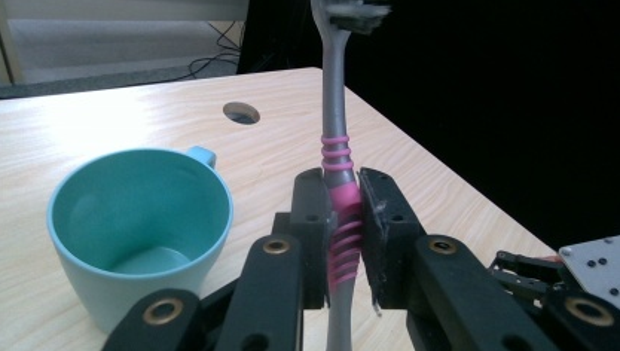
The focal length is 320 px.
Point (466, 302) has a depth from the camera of 5.6 cm.
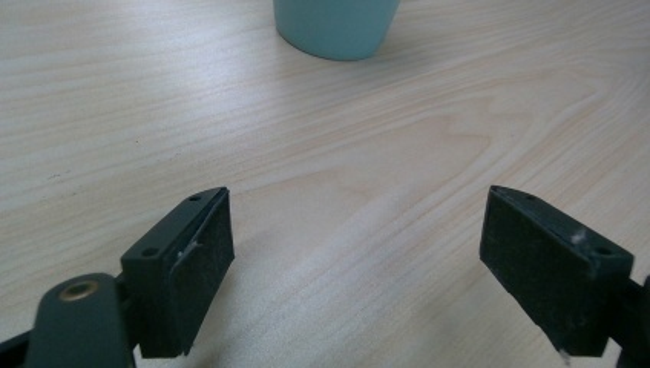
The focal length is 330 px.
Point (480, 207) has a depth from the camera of 14.4 cm.
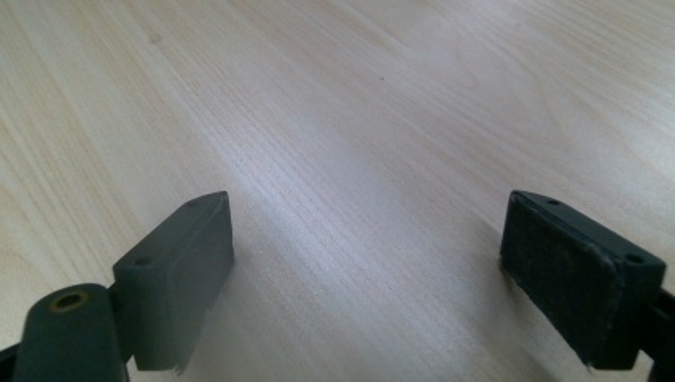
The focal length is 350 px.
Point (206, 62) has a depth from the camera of 14.3 cm.
